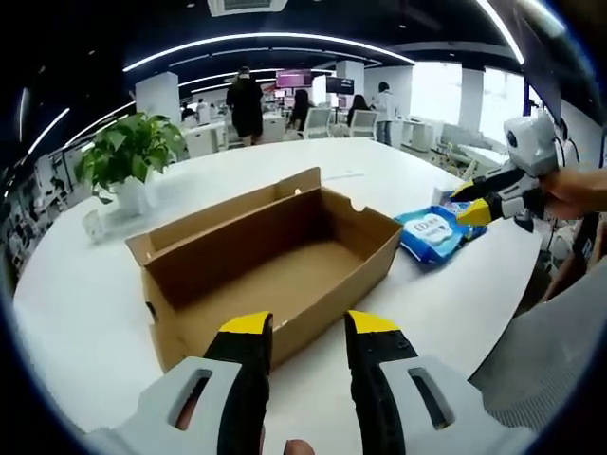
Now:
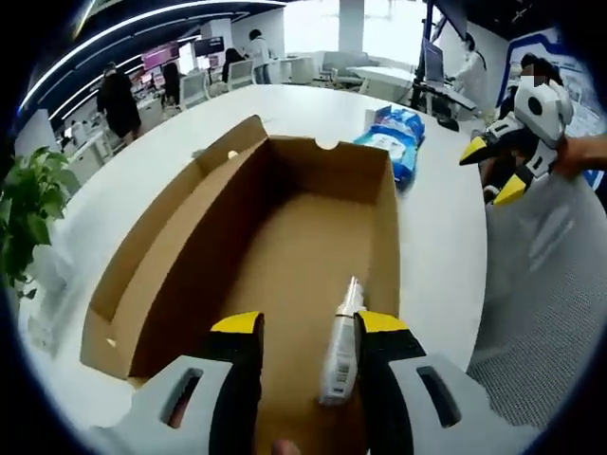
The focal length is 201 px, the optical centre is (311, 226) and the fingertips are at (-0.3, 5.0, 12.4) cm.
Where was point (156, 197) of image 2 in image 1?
[235, 197]
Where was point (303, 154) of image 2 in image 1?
[342, 209]
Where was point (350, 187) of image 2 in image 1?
[369, 249]
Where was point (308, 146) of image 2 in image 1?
[345, 204]
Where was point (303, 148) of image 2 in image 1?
[341, 204]
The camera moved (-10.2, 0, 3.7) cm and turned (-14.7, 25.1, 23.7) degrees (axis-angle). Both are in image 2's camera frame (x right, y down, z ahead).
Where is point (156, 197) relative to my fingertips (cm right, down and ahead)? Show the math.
In image 1: (235, 197)
Lens distortion: too large to triangulate
Depth ≈ 22.9 cm
Right of the camera ≈ -22.6 cm
Down from the camera ≈ -4.2 cm
Offset = (right, down, depth) − fingertips = (-22.6, -4.2, 22.9) − (-0.3, 5.0, 12.4) = (-22.3, -9.2, 10.5) cm
Would closing now pinch that exact spot? no
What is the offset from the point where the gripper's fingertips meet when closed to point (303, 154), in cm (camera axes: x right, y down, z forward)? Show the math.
In image 1: (342, 209)
Lens distortion: small
Corrected for the turn = (342, 209) rotated by (14.7, -25.1, -23.7) degrees = (231, 161)
Shift in x = 231 − 303 = -72 px
Pixels from centre = 231 − 311 = -80 px
Depth = (focal length × move right − pixels from centre × move ahead) / shift = (201 × (-10.2) − (-80) × 3.7) / (-72) = (-2050.2 − (-296)) / (-72) = -1754.2 / (-72) = 24.4 cm
Right of the camera ≈ -0.9 cm
Down from the camera ≈ -9.1 cm
Offset = (right, down, depth) − fingertips = (-0.9, -9.1, 24.4) − (-0.3, 5.0, 12.4) = (-0.6, -14.1, 12.0) cm
Would closing now pinch that exact spot? no
